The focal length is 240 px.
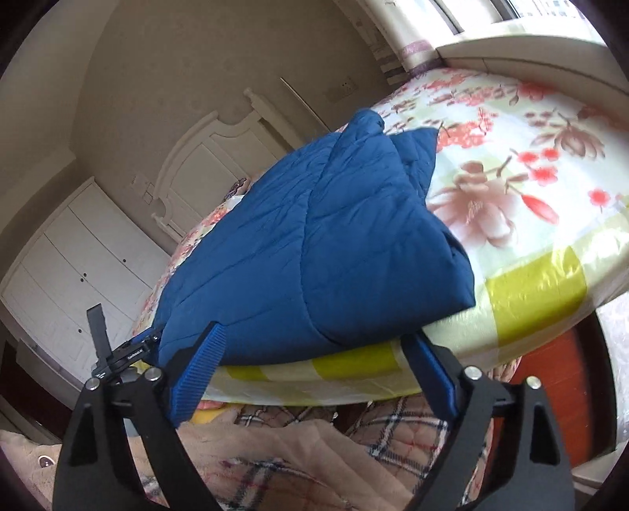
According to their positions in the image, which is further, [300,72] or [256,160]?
[256,160]

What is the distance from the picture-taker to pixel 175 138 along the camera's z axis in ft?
4.526

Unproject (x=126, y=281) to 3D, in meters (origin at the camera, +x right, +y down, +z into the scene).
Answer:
(-1.817, 0.214, 1.851)

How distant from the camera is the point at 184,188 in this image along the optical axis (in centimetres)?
164.0

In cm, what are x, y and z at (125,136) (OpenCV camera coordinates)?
(-156.3, -101.8, 136.7)

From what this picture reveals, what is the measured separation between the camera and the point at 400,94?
465 mm

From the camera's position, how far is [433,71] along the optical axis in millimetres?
413

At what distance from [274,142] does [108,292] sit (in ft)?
6.529

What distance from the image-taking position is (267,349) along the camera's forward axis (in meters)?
0.135

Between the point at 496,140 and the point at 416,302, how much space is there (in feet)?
0.609

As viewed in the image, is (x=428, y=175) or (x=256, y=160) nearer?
(x=428, y=175)

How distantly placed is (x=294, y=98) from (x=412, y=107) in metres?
1.031

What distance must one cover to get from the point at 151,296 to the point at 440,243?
2.677 feet

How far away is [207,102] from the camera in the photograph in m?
1.173

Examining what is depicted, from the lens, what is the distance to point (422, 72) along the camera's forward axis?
0.435 meters

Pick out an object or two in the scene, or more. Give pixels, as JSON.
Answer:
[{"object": "plaid blanket", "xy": [295, 452]}]

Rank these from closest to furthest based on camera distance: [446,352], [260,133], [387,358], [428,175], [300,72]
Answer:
[446,352] → [387,358] → [428,175] → [300,72] → [260,133]

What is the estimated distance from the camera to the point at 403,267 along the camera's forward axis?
0.099 meters
